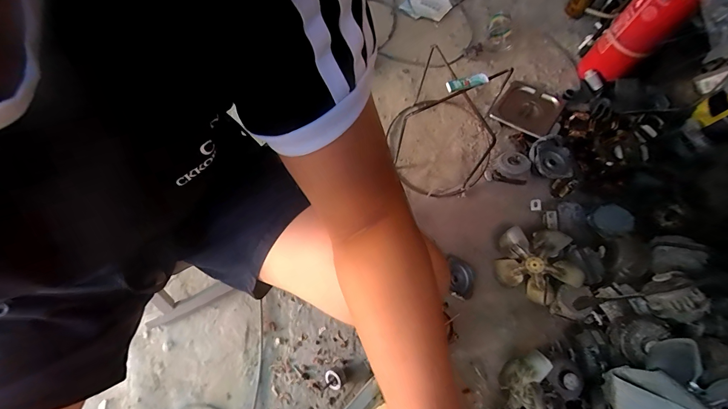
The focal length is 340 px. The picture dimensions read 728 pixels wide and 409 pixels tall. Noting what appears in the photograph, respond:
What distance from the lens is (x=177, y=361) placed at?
2.460 feet

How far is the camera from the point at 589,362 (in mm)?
656

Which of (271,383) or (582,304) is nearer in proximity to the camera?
(582,304)

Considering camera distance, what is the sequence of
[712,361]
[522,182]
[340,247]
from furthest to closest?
[522,182] > [712,361] > [340,247]

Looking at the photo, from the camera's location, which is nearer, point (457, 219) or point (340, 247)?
point (340, 247)

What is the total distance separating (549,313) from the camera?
767 millimetres

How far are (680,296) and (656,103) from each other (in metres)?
0.561

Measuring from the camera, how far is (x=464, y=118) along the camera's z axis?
3.078 ft

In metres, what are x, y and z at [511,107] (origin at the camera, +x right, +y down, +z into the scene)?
(0.444, -0.292, 1.011)

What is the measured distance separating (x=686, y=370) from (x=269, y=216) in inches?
26.09

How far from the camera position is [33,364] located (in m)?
0.374

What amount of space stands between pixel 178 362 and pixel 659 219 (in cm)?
110.5

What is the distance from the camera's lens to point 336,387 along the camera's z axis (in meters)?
0.717

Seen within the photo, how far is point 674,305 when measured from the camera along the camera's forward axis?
0.592 m

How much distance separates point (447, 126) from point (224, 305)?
73.7 centimetres

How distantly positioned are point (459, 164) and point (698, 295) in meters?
0.533

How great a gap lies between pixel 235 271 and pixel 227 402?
0.468 metres

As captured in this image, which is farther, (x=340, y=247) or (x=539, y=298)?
(x=539, y=298)

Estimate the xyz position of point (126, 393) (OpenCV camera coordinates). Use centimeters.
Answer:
(-51.9, 41.4, 73.6)

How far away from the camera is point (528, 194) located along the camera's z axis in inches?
32.67

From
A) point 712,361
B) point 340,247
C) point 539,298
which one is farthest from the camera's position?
point 539,298

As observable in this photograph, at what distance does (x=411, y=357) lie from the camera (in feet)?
0.806

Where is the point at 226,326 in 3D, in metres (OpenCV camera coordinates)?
(-0.315, 0.281, 0.773)
